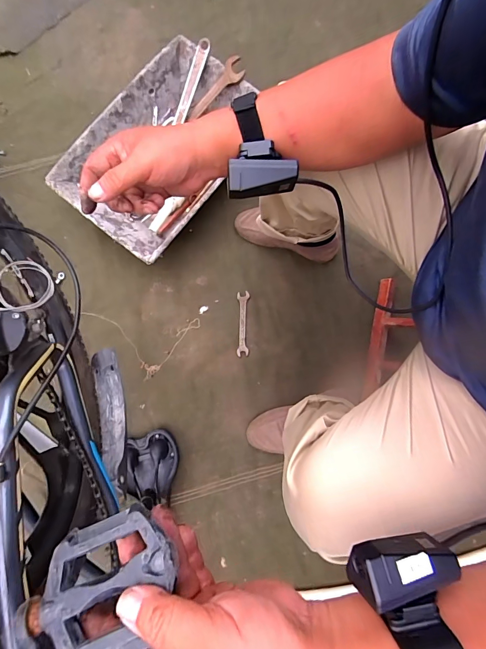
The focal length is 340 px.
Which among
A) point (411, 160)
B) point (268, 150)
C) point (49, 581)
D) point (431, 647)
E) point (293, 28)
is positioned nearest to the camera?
point (431, 647)

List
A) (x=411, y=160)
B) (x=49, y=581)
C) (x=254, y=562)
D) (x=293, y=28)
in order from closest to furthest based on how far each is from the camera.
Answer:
(x=49, y=581) < (x=411, y=160) < (x=254, y=562) < (x=293, y=28)

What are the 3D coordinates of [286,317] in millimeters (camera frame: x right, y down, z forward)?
(104, -16, 819)

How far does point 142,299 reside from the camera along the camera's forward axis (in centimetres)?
84.1

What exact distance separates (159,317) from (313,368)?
15.30 inches

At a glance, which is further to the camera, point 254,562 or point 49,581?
point 254,562

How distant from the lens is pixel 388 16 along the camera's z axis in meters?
0.928

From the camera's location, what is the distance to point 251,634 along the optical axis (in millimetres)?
189

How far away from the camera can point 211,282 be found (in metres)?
0.841

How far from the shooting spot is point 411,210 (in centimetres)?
42.7

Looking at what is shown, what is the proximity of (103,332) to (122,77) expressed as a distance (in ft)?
2.337

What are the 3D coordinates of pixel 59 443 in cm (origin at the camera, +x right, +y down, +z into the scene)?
(-24.6, 15.9, 45.6)

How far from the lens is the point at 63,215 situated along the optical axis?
0.851 metres

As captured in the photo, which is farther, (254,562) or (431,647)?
(254,562)

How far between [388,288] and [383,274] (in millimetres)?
38

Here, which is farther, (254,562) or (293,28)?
(293,28)

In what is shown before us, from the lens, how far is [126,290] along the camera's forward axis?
2.761 feet

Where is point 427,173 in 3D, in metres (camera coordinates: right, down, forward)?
(0.211, -0.172, 0.389)

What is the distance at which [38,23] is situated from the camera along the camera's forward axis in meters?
0.971

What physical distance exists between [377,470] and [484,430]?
124 millimetres

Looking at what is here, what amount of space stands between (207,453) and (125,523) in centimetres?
57.9

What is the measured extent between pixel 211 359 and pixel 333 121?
578 millimetres

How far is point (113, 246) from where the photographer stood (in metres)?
0.853
